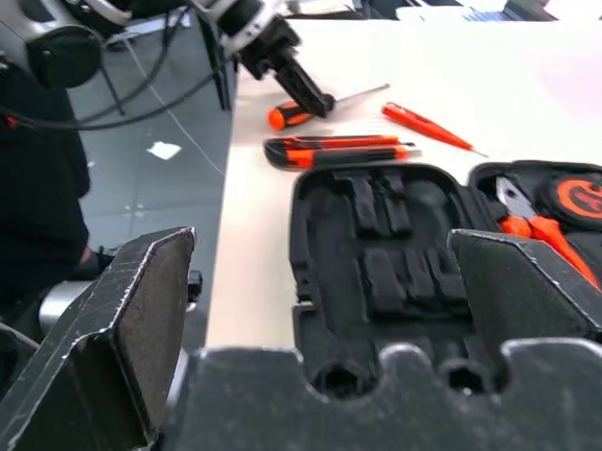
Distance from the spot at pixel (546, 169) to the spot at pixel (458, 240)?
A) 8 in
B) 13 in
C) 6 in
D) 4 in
B
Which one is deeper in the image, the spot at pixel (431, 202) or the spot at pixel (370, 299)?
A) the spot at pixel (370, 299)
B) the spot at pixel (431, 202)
B
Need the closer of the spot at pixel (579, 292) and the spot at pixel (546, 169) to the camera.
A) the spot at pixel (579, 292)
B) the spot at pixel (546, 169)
A
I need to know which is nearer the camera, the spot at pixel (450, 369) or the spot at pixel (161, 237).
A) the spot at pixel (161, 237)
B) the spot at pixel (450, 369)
B
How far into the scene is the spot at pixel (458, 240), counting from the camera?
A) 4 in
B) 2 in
A
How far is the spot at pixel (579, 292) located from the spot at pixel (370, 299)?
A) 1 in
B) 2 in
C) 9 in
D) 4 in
C
